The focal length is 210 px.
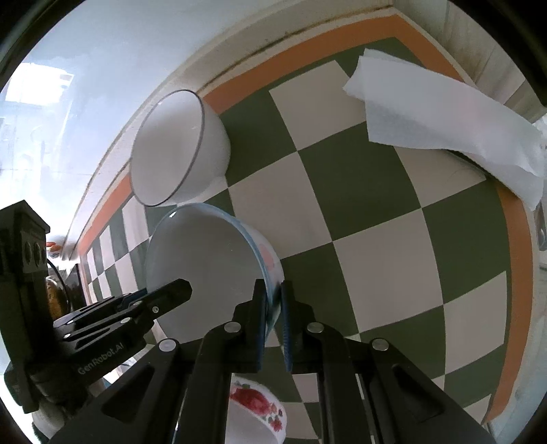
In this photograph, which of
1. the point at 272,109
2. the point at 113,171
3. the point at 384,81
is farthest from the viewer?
the point at 113,171

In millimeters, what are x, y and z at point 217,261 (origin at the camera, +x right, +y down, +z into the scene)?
(-43, 20, 148)

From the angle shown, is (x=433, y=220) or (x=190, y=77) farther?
(x=190, y=77)

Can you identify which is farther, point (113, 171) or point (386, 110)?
point (113, 171)

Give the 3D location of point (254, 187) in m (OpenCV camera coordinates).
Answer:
(-0.018, -0.039, 0.176)

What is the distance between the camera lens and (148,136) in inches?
6.46

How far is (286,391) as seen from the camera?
175mm

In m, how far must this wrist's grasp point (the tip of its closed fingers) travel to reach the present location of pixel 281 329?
0.07

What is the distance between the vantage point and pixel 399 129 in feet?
0.39

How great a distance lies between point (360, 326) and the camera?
0.15m

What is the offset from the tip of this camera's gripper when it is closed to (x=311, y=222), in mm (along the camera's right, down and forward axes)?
(26, -45, 29)

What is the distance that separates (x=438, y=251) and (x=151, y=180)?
9.74 inches

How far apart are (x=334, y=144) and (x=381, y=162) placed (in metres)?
0.04

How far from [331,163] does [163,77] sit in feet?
0.70

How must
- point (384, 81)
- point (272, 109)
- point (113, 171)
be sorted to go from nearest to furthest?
point (384, 81)
point (272, 109)
point (113, 171)

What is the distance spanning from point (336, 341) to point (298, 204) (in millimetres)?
114

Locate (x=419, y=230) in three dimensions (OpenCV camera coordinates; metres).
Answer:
(0.103, -0.002, 0.127)

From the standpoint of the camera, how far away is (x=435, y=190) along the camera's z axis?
12.0 cm

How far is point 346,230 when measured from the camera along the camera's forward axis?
149mm

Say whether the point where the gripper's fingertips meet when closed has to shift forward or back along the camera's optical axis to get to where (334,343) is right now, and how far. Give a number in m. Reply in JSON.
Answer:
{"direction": "back", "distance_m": 0.064}

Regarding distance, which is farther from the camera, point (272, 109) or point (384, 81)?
point (272, 109)

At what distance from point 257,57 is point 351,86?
0.368 ft

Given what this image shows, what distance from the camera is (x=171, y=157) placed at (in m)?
0.17

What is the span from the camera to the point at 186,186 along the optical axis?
0.487ft

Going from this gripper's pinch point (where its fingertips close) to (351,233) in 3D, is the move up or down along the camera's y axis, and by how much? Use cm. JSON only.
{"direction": "up", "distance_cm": 3.7}

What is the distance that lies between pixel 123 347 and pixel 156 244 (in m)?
0.08

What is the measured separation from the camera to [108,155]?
238mm
